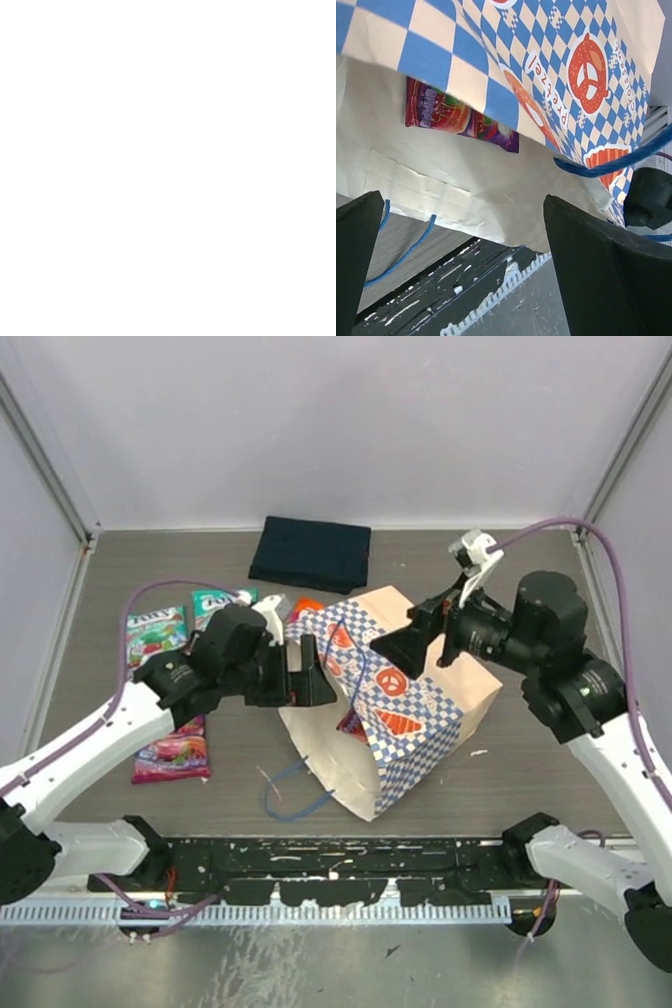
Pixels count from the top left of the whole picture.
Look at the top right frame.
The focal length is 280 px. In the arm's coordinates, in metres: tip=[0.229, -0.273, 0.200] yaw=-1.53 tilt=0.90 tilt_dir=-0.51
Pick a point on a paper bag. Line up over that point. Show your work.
Paper bag: pixel (522, 65)
Where the gripper would land: (369, 159)
Offset right in the picture ~ 0.017 m
Offset up in the picture ~ 0.066 m
Picture right, in the arm's axes = (cos(yaw), sin(yaw)) = (cos(-1.53), sin(-1.53)) = (0.041, -0.999)
Picture up, in the arm's axes = (-sin(yaw), cos(yaw)) = (0.999, 0.041)
Move = offset right * picture right + offset up * picture up = 0.017 * (0.041, -0.999) + 0.066 * (0.999, 0.041) = (0.067, -0.014) m
Goal = tip + move = (0.229, -0.273) + (0.067, -0.014) = (0.296, -0.287) m
Length of the move = sqrt(0.067**2 + (-0.014)**2) = 0.068 m
Already lined up (within 0.02 m)? 0.068 >= 0.02, so no
